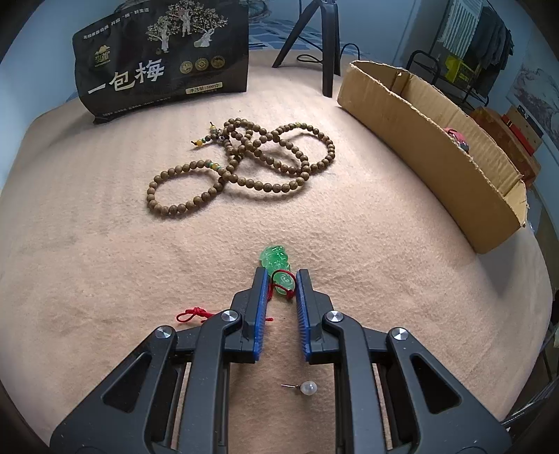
- camera-to-surface at 272,164 distance: 0.168 metres
- measured depth of the surface at 318,371: 0.098 metres
- nearest pick (the surface at 139,285, the surface at 162,221): The surface at 139,285
- closer: the surface at 222,147 or the surface at 318,88: The surface at 222,147
- the surface at 421,315 z-depth: 0.118 metres
- spatial distance the surface at 162,221 to the surface at 421,315: 0.195 metres
- real distance the surface at 318,371 to the surface at 139,285: 0.119 metres
